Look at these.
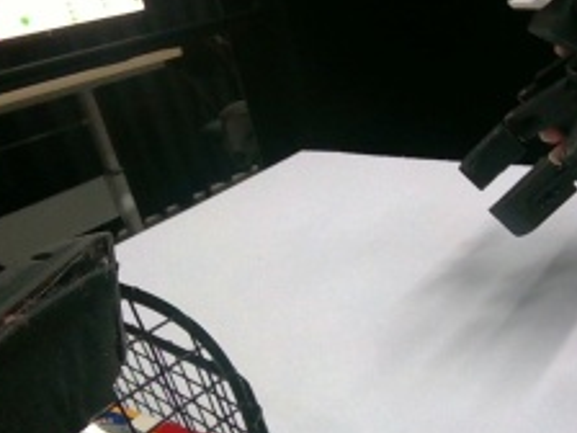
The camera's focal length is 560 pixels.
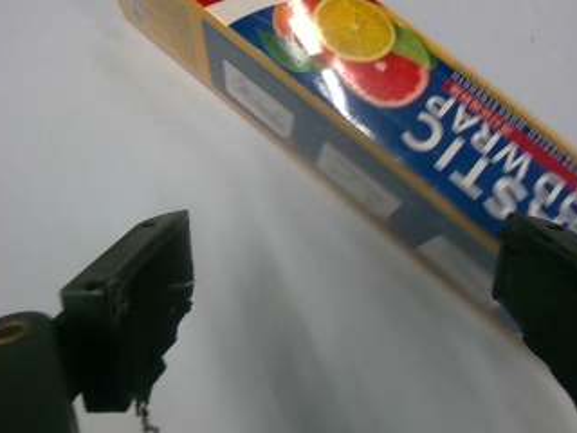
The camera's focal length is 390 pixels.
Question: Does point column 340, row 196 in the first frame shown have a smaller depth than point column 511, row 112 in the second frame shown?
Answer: No

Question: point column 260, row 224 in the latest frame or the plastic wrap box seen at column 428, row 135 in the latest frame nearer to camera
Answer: The plastic wrap box seen at column 428, row 135 in the latest frame

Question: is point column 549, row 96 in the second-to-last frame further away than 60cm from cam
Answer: No

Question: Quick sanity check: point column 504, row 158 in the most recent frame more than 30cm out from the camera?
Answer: No

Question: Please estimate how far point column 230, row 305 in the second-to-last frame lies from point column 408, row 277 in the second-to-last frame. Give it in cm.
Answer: 13.7cm

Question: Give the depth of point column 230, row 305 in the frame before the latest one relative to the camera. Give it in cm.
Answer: 43.4cm

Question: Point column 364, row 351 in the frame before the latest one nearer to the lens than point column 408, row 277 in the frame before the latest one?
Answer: Yes

